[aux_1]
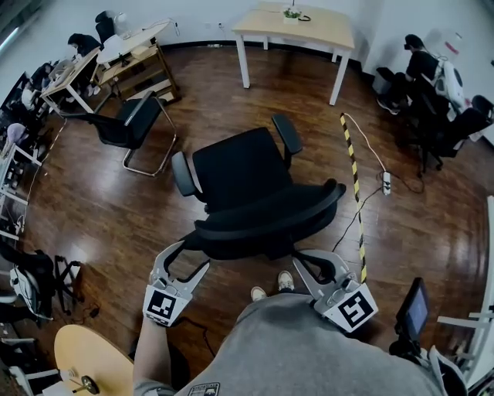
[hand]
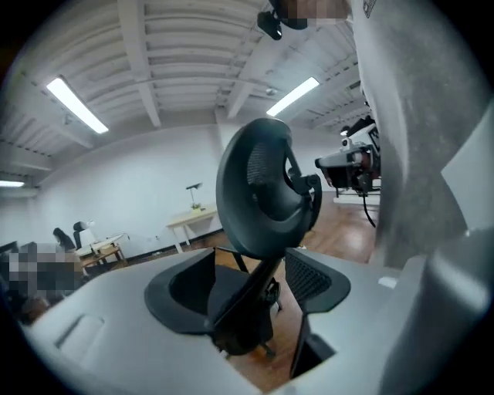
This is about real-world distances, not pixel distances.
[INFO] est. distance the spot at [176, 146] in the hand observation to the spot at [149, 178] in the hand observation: 0.88 m
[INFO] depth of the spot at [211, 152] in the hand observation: 2.56 m
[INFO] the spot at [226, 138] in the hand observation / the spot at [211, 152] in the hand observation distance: 0.48 m
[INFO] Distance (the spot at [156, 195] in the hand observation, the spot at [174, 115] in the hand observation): 1.81 m
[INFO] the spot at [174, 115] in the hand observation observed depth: 2.03 m
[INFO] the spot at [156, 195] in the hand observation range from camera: 2.06 m
